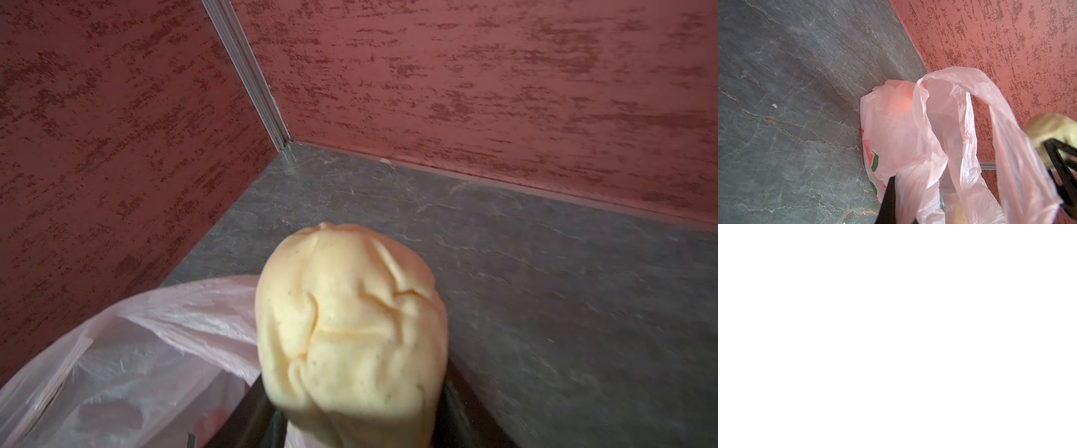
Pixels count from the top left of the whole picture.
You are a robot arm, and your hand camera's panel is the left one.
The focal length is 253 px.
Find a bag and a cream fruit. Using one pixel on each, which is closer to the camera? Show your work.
Bag: pixel (135, 348), depth ≈ 20.8 cm
Cream fruit: pixel (350, 329), depth ≈ 7.1 cm
Comparison: 7.1 < 20.8
Closer: cream fruit
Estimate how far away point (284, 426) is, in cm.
7.2
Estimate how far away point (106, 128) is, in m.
0.389
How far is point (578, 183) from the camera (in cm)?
39.5
